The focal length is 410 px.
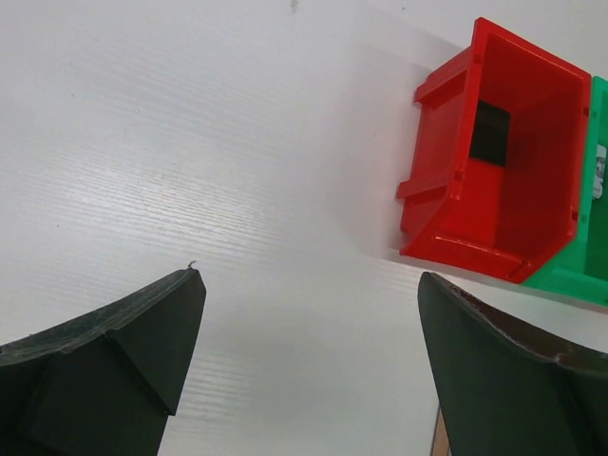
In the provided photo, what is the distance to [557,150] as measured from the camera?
0.334m

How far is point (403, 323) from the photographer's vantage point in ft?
1.119

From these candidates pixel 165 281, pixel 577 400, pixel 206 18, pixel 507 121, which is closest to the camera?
pixel 577 400

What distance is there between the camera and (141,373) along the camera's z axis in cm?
10.2

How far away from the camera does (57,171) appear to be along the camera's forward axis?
0.272 metres

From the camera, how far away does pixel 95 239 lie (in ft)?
0.904

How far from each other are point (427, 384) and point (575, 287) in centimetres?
16.0

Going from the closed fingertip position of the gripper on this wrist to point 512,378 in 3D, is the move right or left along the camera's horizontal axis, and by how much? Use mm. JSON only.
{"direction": "right", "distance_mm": 35}

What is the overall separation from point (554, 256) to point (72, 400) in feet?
1.127

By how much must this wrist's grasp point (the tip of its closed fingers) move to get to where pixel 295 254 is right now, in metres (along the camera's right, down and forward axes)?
(-0.008, 0.002, 0.168)

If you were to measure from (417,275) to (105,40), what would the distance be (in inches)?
11.56

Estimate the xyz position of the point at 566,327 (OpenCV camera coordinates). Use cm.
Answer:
(26.5, 10.0, 39.9)

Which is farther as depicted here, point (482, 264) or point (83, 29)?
point (482, 264)

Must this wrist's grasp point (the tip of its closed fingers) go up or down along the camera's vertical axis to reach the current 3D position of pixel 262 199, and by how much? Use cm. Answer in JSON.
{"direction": "up", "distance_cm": 4.0}

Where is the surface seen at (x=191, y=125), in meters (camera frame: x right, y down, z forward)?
(-0.080, -0.073, 0.300)

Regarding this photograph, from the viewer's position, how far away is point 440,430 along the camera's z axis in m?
0.342

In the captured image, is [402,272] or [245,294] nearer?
[245,294]

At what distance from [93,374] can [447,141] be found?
285 millimetres

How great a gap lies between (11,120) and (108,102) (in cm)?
5.8

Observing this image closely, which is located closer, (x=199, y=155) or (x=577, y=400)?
(x=577, y=400)

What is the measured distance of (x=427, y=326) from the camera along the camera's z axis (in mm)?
133

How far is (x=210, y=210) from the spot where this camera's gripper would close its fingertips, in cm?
16.8

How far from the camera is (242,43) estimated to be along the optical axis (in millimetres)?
316

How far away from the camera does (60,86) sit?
0.276 metres

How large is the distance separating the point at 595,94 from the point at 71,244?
0.411 m

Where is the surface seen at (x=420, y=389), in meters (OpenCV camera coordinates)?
(0.098, 0.136, 0.341)

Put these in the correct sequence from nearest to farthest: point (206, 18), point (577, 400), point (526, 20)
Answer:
point (577, 400)
point (206, 18)
point (526, 20)
